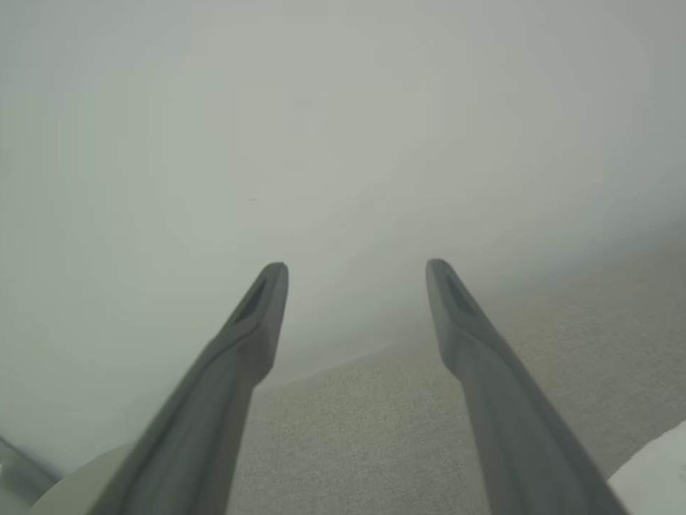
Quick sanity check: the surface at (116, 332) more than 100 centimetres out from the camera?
No.
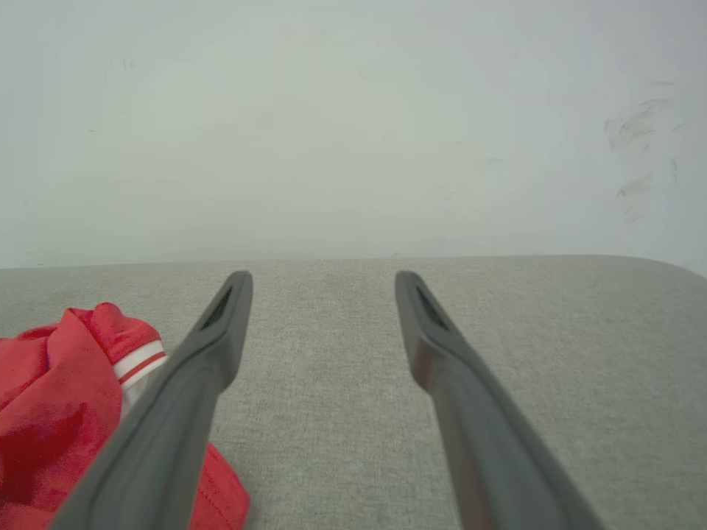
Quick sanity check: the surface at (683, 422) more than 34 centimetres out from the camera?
No.
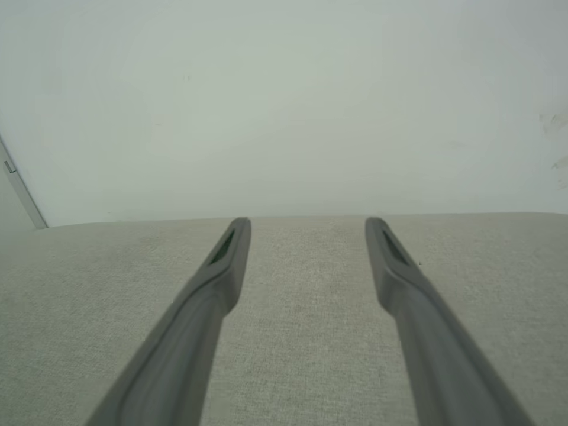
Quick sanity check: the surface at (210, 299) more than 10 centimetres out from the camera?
No.
